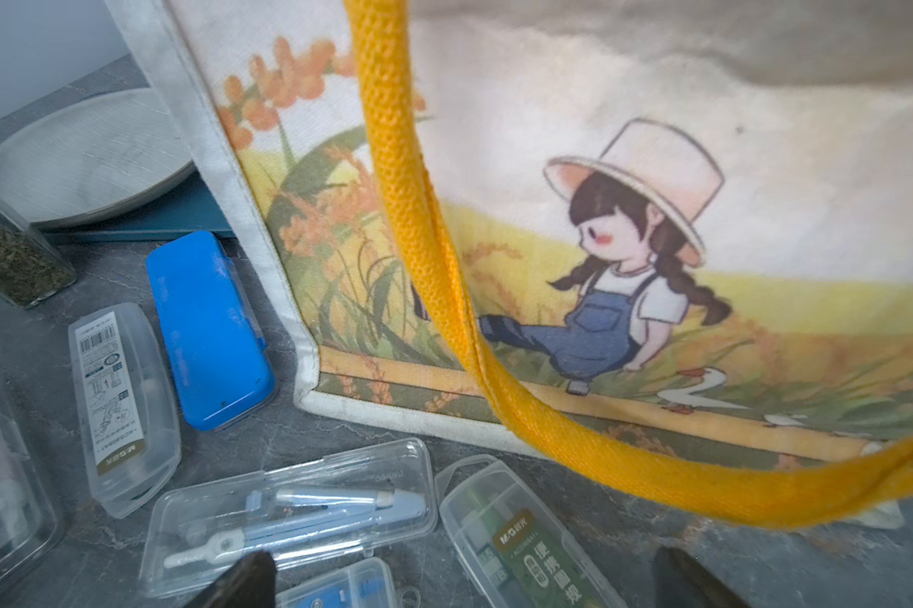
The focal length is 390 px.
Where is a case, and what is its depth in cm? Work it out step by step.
Position in the image: (351, 502)
Edges: (145, 549), (432, 484)
Apparent size = √((432 - 145)² + (549 - 484)²) = 294 px
Actual size ≈ 14.9 cm
Distance from the camera = focal length × actual size / apparent size = 390 × 14.9 / 294 = 19.8 cm
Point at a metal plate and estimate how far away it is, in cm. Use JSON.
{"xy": [83, 165], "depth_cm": 36.3}
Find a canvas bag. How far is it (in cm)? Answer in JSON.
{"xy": [823, 141], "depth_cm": 8.9}
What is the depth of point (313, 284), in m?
0.182
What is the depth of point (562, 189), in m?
0.114
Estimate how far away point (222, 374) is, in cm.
23.2
